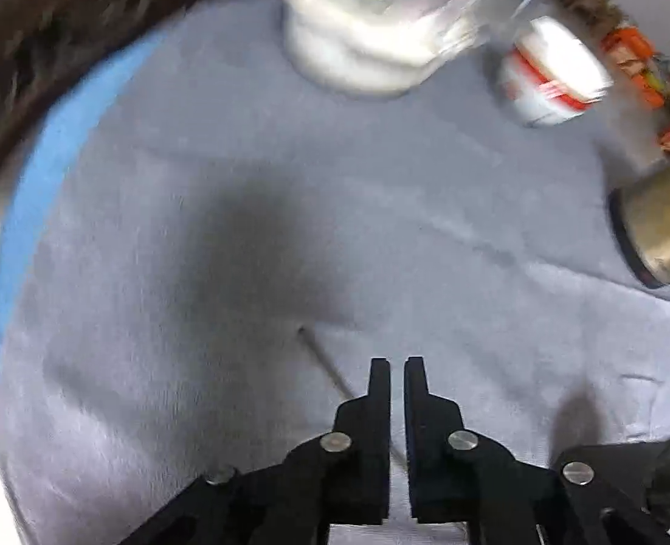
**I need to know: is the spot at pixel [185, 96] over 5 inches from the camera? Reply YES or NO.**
YES

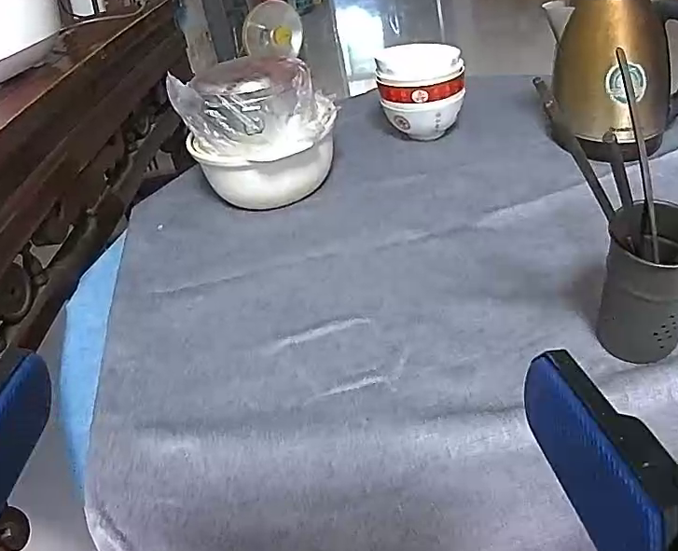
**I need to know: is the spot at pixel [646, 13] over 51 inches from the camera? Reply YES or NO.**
NO

